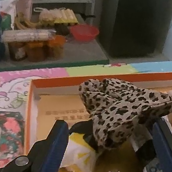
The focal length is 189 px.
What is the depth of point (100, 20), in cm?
218.7
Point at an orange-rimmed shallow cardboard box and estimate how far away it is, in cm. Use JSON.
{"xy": [29, 110], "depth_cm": 20.0}
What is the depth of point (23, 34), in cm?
81.9
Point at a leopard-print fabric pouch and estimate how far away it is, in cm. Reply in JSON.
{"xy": [125, 113], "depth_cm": 15.2}
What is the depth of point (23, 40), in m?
0.81
